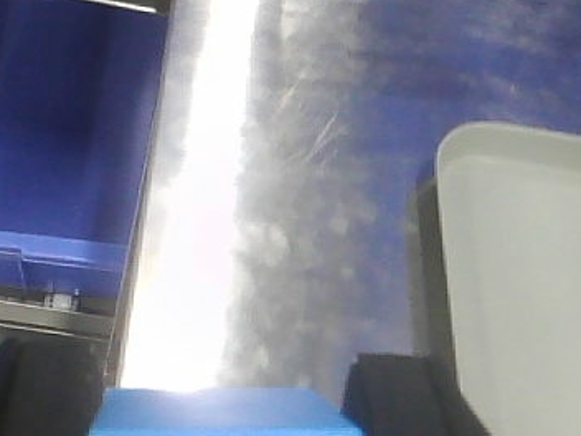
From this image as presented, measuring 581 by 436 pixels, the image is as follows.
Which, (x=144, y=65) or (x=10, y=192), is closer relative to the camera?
(x=10, y=192)

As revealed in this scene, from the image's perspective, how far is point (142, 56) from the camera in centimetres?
102.7

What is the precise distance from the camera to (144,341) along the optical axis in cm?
31.0

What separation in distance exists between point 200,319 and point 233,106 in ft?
0.37

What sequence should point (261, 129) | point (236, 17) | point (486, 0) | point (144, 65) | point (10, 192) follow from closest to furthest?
point (261, 129) < point (236, 17) < point (486, 0) < point (10, 192) < point (144, 65)

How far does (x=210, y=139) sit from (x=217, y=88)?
0.03 metres

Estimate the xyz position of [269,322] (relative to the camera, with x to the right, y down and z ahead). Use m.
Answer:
(-0.008, 0.042, 0.329)

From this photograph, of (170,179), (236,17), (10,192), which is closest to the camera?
(170,179)

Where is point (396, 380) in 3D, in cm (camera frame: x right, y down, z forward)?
(1.4, 2.1, 10.8)

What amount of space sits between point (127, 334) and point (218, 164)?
0.09m

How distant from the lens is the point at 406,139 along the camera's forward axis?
399mm

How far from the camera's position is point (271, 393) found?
11.5cm

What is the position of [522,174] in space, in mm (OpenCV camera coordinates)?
(107, -20, 399)

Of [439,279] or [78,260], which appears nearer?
[439,279]

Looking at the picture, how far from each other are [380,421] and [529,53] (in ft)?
1.27

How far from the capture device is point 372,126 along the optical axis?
39.8 cm

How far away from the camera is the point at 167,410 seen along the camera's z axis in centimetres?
10.1

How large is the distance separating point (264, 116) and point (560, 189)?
141 mm

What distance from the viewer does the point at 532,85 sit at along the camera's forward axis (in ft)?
1.44

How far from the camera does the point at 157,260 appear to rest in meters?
0.33

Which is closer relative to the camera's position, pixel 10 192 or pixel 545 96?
pixel 545 96

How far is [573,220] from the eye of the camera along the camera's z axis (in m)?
0.39

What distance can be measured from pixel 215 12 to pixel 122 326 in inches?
7.04
